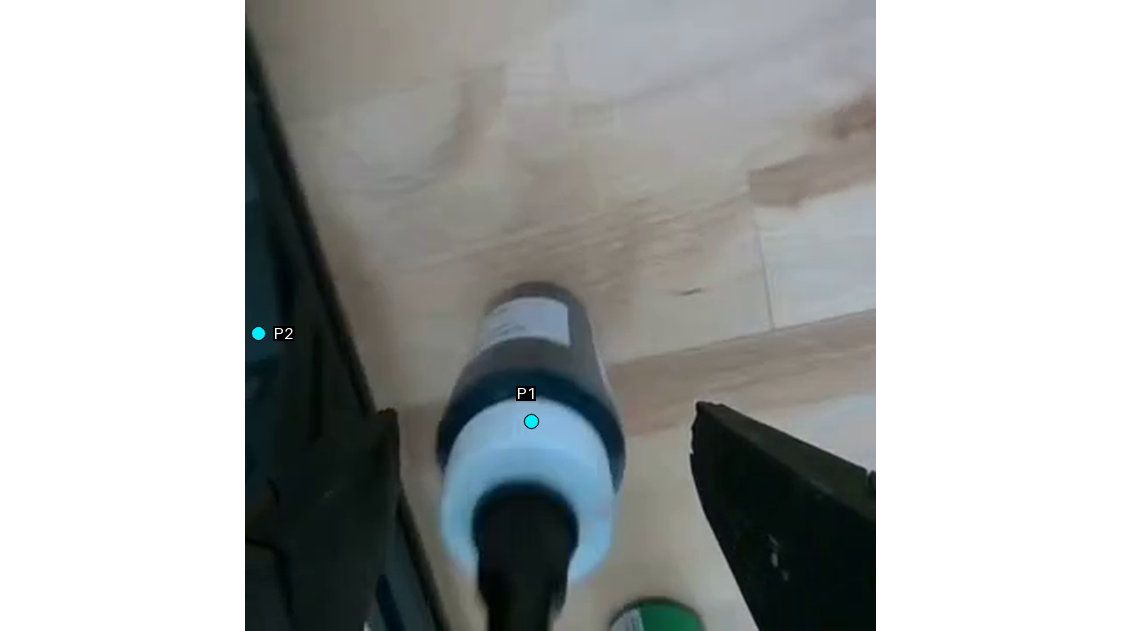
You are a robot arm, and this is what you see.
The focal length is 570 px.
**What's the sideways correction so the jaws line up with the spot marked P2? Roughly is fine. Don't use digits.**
left: seven centimetres

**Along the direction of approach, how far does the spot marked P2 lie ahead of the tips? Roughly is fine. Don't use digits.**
four centimetres

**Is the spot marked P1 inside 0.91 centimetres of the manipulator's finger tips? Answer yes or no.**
no

